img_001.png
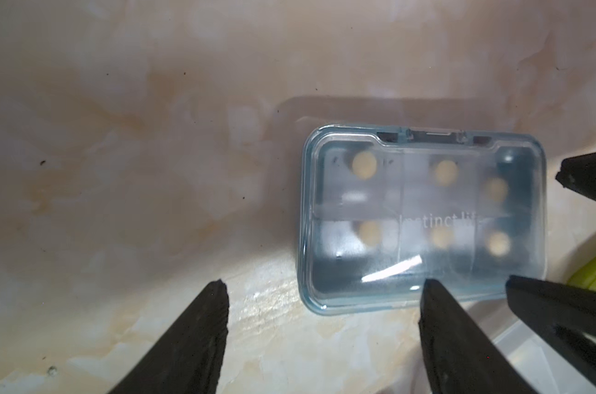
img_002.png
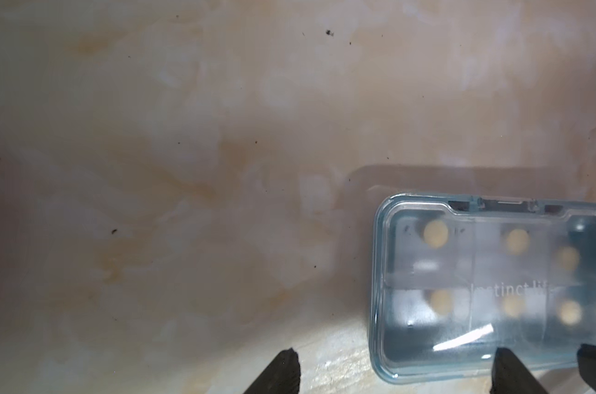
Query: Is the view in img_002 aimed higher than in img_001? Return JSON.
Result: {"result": "yes"}
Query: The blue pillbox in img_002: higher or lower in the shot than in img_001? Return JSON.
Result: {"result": "lower"}
